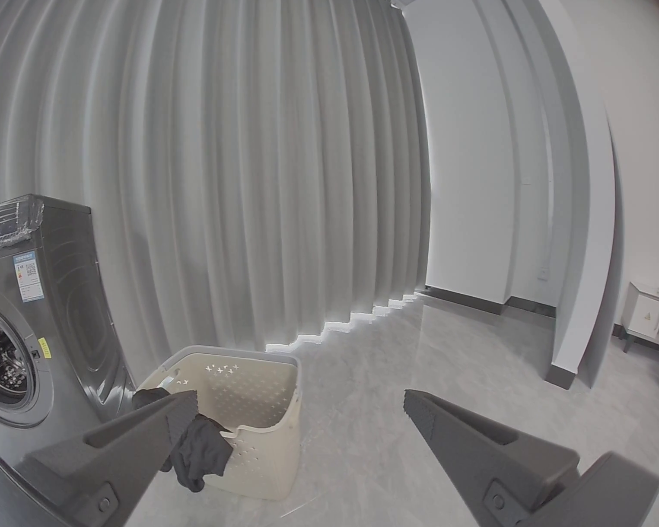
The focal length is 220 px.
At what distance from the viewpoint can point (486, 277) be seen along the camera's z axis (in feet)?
5.439

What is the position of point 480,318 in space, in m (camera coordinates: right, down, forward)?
(1.184, 0.401, 1.557)

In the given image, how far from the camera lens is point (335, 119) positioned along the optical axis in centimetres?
119.6

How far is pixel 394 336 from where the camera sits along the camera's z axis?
1363 mm

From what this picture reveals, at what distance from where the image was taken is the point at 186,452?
282 millimetres

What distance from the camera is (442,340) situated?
1275 millimetres

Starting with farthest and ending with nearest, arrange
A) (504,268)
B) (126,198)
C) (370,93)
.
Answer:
1. (504,268)
2. (370,93)
3. (126,198)

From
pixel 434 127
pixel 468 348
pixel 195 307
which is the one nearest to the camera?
pixel 195 307

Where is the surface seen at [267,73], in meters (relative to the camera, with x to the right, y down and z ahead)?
(-0.276, -0.953, 0.896)

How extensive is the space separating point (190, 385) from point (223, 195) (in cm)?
77.9

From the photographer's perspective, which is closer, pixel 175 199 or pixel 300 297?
pixel 175 199

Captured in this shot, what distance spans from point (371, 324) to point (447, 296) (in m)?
0.915

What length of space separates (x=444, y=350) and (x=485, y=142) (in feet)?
5.202

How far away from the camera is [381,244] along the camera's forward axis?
62.64 inches

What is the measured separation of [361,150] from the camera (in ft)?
4.433

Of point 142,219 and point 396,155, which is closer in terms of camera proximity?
point 142,219

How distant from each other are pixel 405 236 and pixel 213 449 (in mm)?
1758

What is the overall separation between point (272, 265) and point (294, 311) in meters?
0.297

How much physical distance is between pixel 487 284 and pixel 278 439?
1.920 meters

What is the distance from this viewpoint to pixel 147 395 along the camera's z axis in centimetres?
34.2

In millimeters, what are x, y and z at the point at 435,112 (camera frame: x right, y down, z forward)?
(964, -1334, 1715)

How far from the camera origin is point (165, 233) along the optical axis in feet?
2.581

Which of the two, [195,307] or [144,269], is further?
[195,307]
